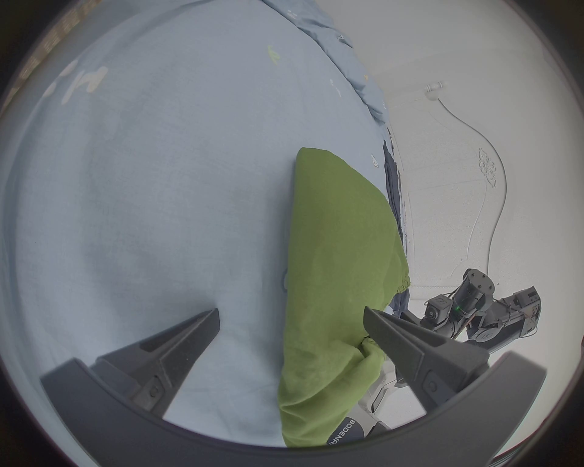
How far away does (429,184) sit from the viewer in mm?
686

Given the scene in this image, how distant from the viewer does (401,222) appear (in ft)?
2.23

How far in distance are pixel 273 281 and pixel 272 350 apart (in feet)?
0.19

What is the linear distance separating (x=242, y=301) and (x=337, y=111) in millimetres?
347

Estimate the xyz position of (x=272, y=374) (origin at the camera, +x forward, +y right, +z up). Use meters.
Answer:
(0.104, -0.016, -0.117)

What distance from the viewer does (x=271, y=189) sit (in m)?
0.12

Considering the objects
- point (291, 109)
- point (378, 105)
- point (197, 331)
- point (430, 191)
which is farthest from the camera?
point (430, 191)

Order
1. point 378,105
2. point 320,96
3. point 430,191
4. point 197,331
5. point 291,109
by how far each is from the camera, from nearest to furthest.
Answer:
point 197,331 < point 291,109 < point 320,96 < point 378,105 < point 430,191

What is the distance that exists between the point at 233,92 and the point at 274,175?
0.271 feet

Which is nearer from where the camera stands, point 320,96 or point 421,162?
point 320,96

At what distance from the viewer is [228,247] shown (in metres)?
0.10

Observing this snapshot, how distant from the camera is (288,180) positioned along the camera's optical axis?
0.14 metres

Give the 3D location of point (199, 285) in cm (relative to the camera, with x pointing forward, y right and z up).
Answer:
(7.9, -5.2, -2.9)

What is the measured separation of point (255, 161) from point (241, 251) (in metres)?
0.07

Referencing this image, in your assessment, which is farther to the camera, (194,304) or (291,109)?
(291,109)

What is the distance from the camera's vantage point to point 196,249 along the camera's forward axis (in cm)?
8.0

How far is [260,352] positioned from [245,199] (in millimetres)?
113

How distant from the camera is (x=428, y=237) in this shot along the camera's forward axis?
0.68 metres

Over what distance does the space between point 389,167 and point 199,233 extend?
2.172ft

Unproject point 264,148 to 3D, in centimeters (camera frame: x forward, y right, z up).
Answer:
(12.1, -2.3, 7.1)

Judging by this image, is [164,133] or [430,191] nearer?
[164,133]

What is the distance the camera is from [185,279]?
74 millimetres

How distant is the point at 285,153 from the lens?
0.14m
